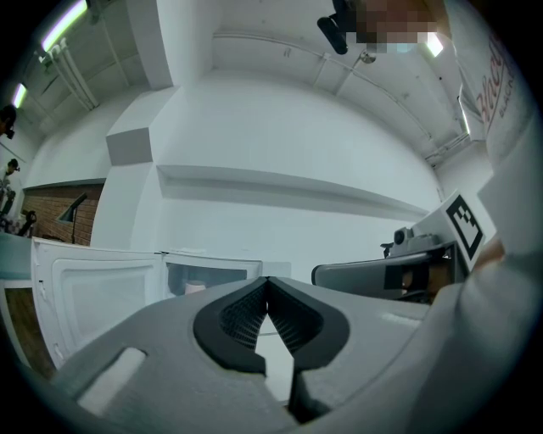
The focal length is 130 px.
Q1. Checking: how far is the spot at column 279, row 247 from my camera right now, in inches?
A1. 31.4 in

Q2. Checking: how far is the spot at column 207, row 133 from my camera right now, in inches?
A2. 28.6 in

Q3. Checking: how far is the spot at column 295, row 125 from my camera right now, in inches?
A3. 35.7 in

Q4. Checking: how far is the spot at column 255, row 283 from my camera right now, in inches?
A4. 3.7 in

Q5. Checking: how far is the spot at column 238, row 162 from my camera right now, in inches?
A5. 27.9 in

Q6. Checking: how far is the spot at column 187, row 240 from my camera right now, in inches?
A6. 27.3 in

